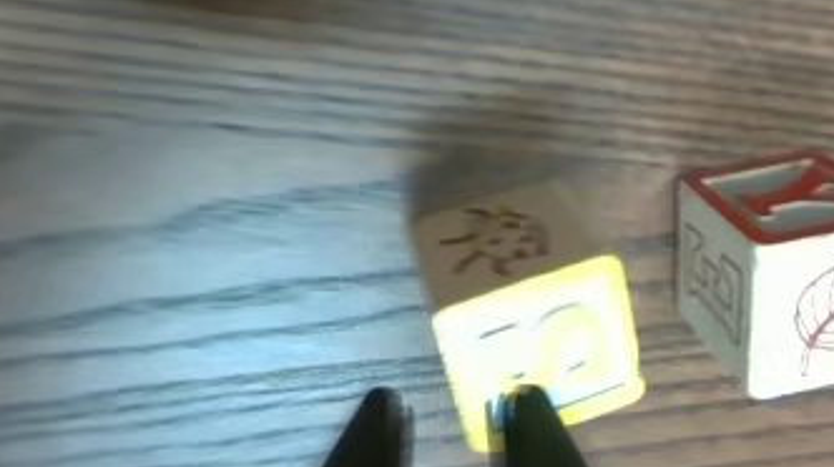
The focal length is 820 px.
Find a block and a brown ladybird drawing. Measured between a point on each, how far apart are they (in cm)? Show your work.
Block: pixel (800, 237), depth ≈ 12.9 cm
Brown ladybird drawing: pixel (503, 239), depth ≈ 13.3 cm
Offset across the image ≈ 4.7 cm
Depth offset = 13.3 − 12.9 = 0.4 cm
Straight-line distance = √(offset across the image² + depth offset²) = √(4.7² + 0.4²) = 4.7 cm
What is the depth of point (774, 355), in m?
0.135
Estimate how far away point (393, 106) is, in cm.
14.1
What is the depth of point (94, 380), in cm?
15.0
